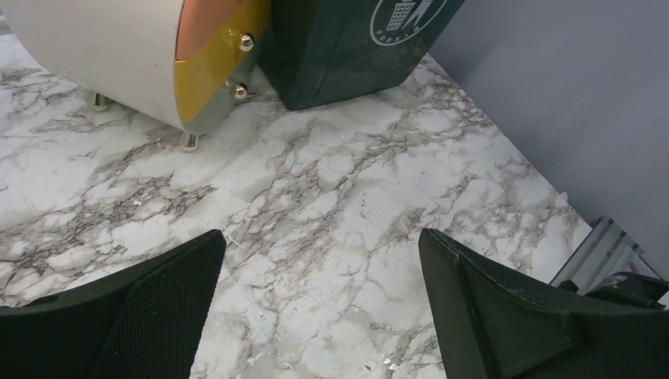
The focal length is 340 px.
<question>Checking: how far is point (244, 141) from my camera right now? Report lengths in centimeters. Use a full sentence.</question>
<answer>From the viewpoint of this photo, point (244, 141) is 48.8 cm away.</answer>
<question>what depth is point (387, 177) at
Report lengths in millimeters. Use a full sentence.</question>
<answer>From where the picture was taken, point (387, 177) is about 541 mm away.</answer>
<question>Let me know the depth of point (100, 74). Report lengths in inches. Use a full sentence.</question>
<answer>The distance between the lens and point (100, 74) is 13.1 in.</answer>
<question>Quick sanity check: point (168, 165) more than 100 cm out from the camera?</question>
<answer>No</answer>
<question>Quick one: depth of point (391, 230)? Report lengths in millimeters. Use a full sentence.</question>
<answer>Along the camera's viewing axis, point (391, 230) is 494 mm out.</answer>
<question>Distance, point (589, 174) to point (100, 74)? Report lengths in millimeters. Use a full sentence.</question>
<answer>The straight-line distance between point (589, 174) and point (100, 74) is 791 mm.</answer>
